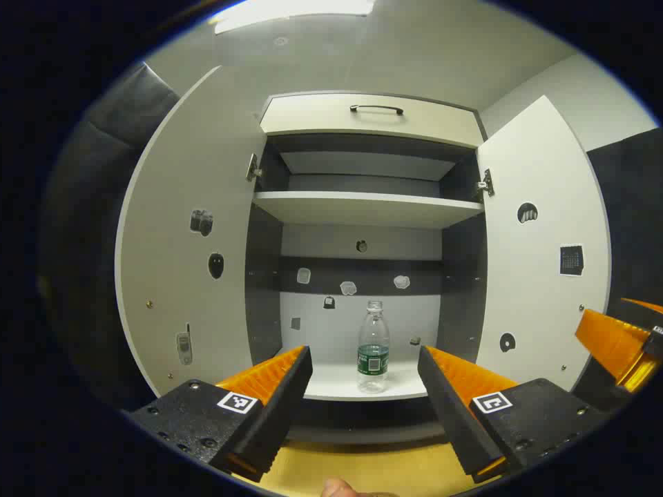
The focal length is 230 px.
need distance the spot at column 367, row 266 to the spot at column 402, row 357
A: 676 millimeters
B: 322 millimeters
Answer: B
When you look at this photo, can you tell me which of the two, the spot at column 337, row 189 or the spot at column 365, row 134, is positioned farther away from the camera that took it?
A: the spot at column 365, row 134
B: the spot at column 337, row 189
Answer: B
Does the spot at column 457, row 139 or the spot at column 503, row 319 sit farther from the camera?
A: the spot at column 457, row 139
B: the spot at column 503, row 319
Answer: A
does the camera sit more than 290 millimeters from the spot at column 367, row 266
A: Yes
B: No
Answer: A
What's the z-distance of the spot at column 402, row 357 from the camera?
A: 539 millimeters
B: 1080 millimeters
C: 2164 millimeters
Answer: A
